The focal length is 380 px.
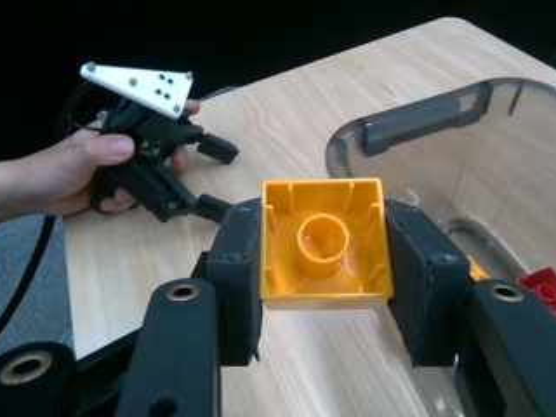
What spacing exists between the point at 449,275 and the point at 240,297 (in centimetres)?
4.0

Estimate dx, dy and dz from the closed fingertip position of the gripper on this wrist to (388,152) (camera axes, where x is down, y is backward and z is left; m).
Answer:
(-0.046, -0.148, -0.064)

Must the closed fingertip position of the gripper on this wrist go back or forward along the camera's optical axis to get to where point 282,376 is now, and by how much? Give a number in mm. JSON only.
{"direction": "forward", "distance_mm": 161}

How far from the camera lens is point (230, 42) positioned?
703 millimetres

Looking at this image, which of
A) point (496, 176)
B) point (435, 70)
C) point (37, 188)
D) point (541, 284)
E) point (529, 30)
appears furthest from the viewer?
point (529, 30)

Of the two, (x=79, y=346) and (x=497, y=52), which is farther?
(x=497, y=52)

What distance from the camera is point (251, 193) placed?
0.39m

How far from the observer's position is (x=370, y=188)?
0.10 m

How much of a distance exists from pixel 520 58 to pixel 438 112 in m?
0.33

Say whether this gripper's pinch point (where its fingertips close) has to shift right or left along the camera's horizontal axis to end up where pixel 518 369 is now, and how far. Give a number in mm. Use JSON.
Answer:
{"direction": "right", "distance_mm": 20}

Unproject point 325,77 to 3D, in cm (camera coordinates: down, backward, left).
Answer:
(-17.5, -50.1, -6.4)

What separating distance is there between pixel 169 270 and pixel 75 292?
0.09 metres

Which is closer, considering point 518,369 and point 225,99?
point 518,369

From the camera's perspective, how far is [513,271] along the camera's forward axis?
0.29 meters

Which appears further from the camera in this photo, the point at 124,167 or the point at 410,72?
the point at 410,72

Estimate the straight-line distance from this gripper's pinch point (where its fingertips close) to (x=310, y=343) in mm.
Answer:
198

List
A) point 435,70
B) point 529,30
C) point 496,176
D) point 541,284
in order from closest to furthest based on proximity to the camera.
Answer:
point 541,284
point 496,176
point 435,70
point 529,30

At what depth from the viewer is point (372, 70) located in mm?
497

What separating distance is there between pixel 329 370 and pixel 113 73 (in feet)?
0.86

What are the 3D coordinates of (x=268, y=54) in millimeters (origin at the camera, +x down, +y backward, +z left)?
(-308, -755, 18)

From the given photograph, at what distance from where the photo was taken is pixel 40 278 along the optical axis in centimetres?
114.9

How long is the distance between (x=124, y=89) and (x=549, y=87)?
11.40 inches

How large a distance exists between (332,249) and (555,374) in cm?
5.9

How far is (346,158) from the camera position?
0.24 meters

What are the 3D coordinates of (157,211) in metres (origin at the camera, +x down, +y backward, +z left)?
(0.002, -0.318, 0.100)

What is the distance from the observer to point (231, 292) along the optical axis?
7.4cm

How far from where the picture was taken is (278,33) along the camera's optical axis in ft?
2.43
